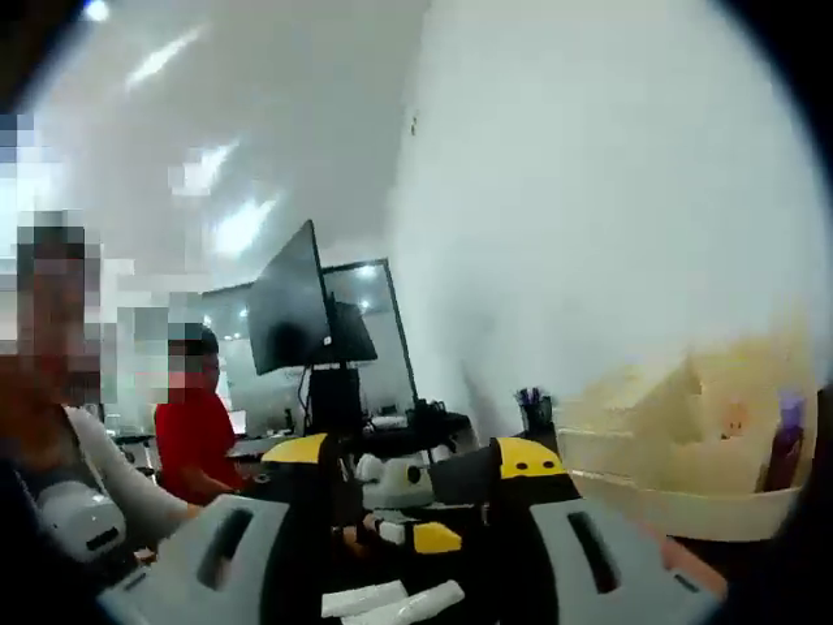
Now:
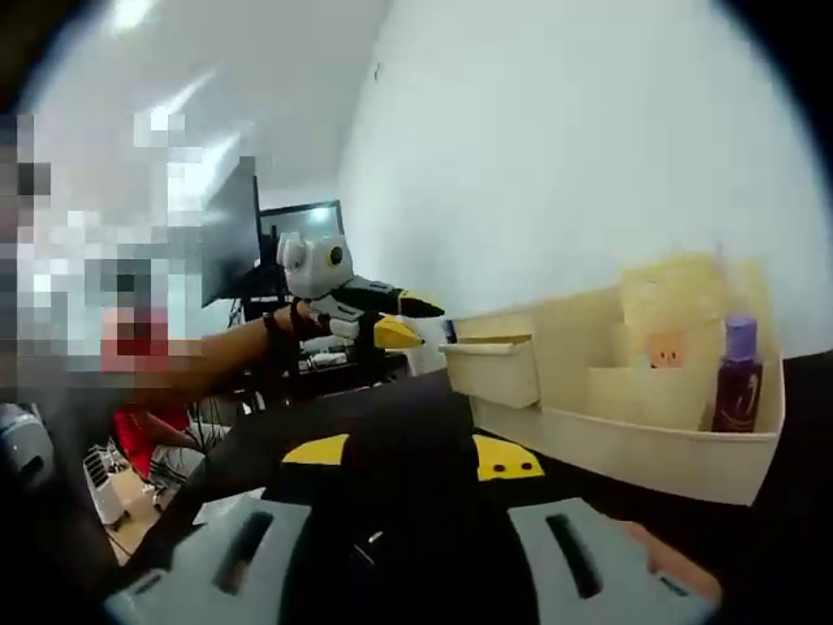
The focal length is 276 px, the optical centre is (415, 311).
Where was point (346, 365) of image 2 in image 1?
[409, 431]
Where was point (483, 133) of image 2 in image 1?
[540, 194]
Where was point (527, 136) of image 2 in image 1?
[588, 197]
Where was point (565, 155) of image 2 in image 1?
[628, 218]
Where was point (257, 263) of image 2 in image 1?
[324, 342]
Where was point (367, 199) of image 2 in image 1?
[417, 259]
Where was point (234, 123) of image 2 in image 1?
[275, 183]
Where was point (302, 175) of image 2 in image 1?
[347, 234]
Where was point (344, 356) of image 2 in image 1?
[404, 420]
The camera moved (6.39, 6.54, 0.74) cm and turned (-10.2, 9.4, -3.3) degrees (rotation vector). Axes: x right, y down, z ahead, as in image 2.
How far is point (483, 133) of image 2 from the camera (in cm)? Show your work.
Match in image 1: (540, 194)
Lens distortion: too large to triangulate
Depth ≈ 56.6 cm
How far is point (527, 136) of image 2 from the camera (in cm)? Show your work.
Match in image 1: (588, 197)
Lens distortion: too large to triangulate
Depth ≈ 44.8 cm
